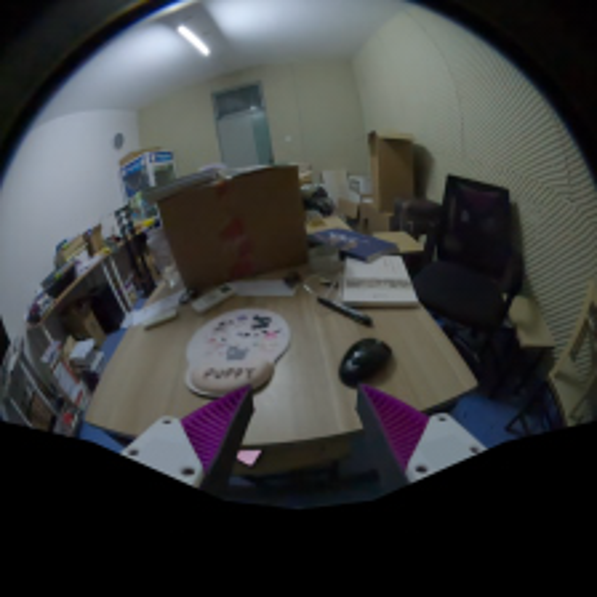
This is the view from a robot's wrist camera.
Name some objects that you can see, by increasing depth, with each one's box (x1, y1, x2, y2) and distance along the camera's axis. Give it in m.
- black computer mouse: [338, 338, 392, 386], 0.344 m
- white mouse pad: [184, 309, 291, 394], 0.462 m
- black pen: [317, 296, 373, 325], 0.489 m
- white book: [341, 256, 418, 306], 0.563 m
- white remote control: [144, 309, 179, 328], 0.581 m
- white remote control: [192, 285, 235, 314], 0.622 m
- cardboard box: [157, 165, 306, 291], 0.637 m
- blue book: [309, 229, 397, 261], 0.737 m
- black office chair: [413, 176, 522, 357], 0.994 m
- cardboard box: [368, 131, 413, 213], 1.775 m
- cardboard box: [360, 203, 394, 235], 2.406 m
- cardboard box: [336, 200, 360, 221], 3.123 m

